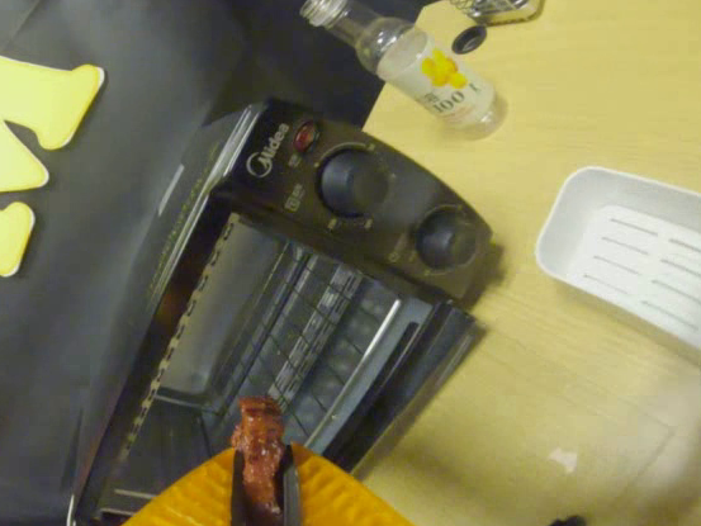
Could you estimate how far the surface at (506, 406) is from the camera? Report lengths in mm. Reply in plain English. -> Seen from the camera, the surface at (506, 406) lies at a depth of 231 millimeters.
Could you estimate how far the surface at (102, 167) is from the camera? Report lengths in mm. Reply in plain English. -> Seen from the camera, the surface at (102, 167) lies at a depth of 455 millimeters.
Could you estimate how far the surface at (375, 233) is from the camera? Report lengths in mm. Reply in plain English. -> Seen from the camera, the surface at (375, 233) lies at a depth of 203 millimeters.
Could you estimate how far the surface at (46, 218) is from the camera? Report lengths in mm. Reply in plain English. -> Seen from the camera, the surface at (46, 218) lies at a depth of 430 millimeters.
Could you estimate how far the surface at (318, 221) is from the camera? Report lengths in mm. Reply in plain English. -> Seen from the camera, the surface at (318, 221) lies at a depth of 182 millimeters.
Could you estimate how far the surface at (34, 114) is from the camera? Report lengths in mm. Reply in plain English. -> Seen from the camera, the surface at (34, 114) lies at a depth of 397 millimeters.
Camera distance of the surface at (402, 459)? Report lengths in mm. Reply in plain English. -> Measured from the camera, the surface at (402, 459) is 273 millimeters away.
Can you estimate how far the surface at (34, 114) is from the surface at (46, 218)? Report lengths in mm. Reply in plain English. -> As the crow flies, the surface at (46, 218) to the surface at (34, 114) is 176 millimeters.
